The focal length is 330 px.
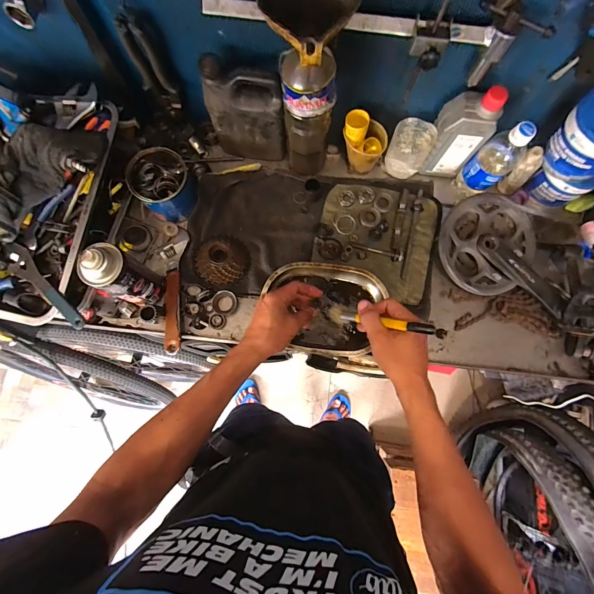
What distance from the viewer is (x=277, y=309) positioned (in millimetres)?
457

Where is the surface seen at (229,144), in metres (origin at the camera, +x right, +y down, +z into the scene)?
(-0.129, -0.291, 0.621)

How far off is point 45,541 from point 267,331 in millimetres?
291

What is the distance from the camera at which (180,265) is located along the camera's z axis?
0.602m

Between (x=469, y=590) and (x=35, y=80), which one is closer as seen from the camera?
(x=469, y=590)

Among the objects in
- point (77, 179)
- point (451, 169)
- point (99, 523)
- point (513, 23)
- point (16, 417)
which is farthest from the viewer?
point (16, 417)

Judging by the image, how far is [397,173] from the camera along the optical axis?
637 millimetres

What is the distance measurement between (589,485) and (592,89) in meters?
0.927

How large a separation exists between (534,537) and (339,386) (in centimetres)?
77.3

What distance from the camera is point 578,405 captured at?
106.5 centimetres

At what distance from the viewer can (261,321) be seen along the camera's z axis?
46.3 centimetres

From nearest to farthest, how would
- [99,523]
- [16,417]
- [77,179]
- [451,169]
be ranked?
[99,523], [77,179], [451,169], [16,417]

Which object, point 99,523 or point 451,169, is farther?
point 451,169

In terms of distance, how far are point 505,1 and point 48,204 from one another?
69.6cm

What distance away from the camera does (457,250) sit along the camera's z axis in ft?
1.919

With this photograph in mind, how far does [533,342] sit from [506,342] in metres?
0.044

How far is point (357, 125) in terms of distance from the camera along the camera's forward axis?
55.4 cm

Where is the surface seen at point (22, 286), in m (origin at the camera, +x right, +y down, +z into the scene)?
(-0.445, -0.017, 0.528)

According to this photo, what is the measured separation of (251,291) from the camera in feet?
1.955

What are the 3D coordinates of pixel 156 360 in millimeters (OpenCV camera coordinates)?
(-487, 222, 1133)

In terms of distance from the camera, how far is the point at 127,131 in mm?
648

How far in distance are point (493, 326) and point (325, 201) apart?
15.22 inches

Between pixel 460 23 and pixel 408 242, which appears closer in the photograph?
pixel 460 23
